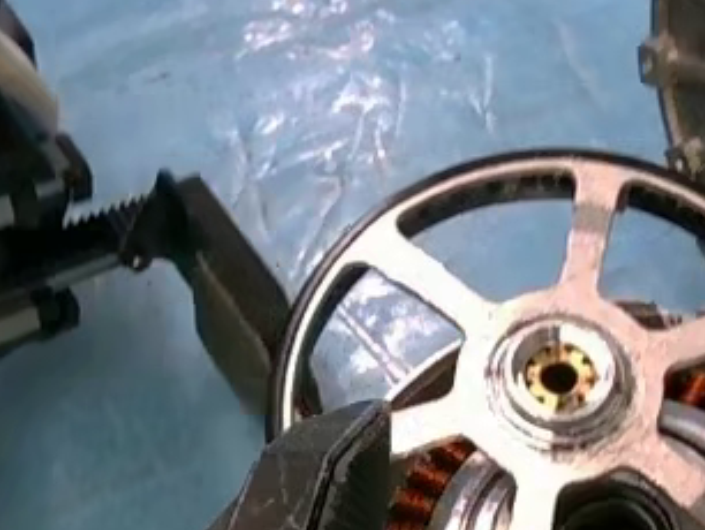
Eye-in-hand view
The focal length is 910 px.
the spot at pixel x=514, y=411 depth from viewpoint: 124 millimeters
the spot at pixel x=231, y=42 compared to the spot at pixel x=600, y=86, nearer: the spot at pixel x=600, y=86
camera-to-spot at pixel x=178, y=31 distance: 389 millimeters
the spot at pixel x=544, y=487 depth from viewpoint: 121 millimeters
